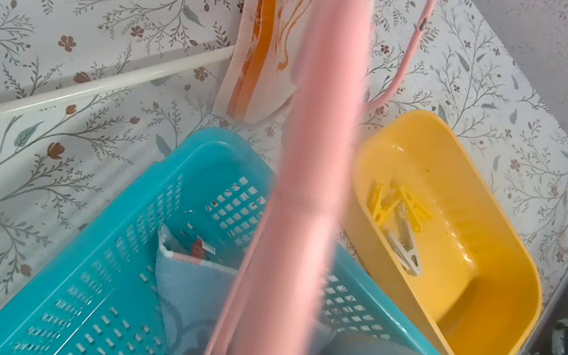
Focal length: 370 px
shallower of the spot at (412,295) and the spot at (42,251)	The spot at (42,251).
more distant of the spot at (505,34) / the spot at (427,127)	The spot at (505,34).
less depth (the spot at (557,120) vs the spot at (537,171))	The spot at (537,171).
the spot at (557,112) depth estimate	0.708 m.
the spot at (412,295)–the spot at (427,127) distance	0.189 m.
